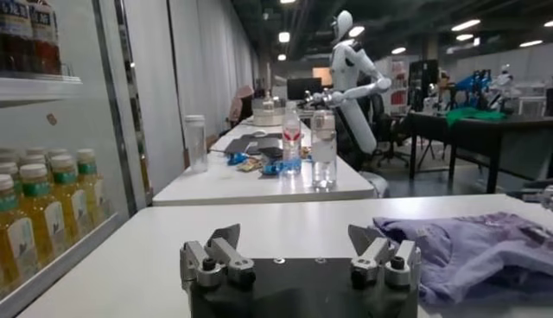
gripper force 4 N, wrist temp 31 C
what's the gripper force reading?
4 N

Range to the T-shirt at (467, 250)?
41 cm

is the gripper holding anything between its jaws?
No, it's empty.

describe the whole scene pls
The gripper's two metal jaws are at the bottom, in front of a white table with crumpled purple fabric on the right. Shelves on the left hold yellow bottles with green labels and some dark bottles above them. Further back, another white table has clear bottles and assorted items on it, with a white humanoid robot beside it and dark tables to the right.

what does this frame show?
A gripper facing white tables in a workspace, with bottles on shelves to the left, a purple cloth to the right and a white humanoid robot in the background.

Estimate the distance that separates pixel (180, 74) and pixel (479, 252).
323 cm

